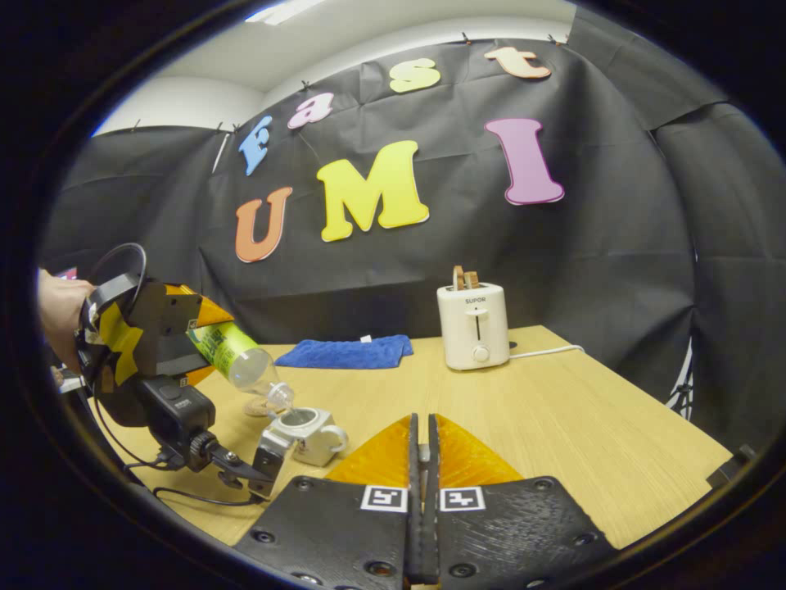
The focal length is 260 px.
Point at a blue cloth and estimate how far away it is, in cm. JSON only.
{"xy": [317, 355], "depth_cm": 60.8}
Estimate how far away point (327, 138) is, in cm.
72.8
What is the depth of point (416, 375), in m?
0.481
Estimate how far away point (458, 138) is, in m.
0.617
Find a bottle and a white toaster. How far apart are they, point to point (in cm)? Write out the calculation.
Bottle: at (226, 347), depth ≈ 19.0 cm
White toaster: at (474, 322), depth ≈ 45.2 cm
Difference in the image plane ≈ 27.4 cm
Depth difference = 45.2 - 19.0 = 26.2 cm
Straight-line distance = √(difference in the image plane² + depth difference²) = √(27.4² + 26.2²) = 37.9 cm
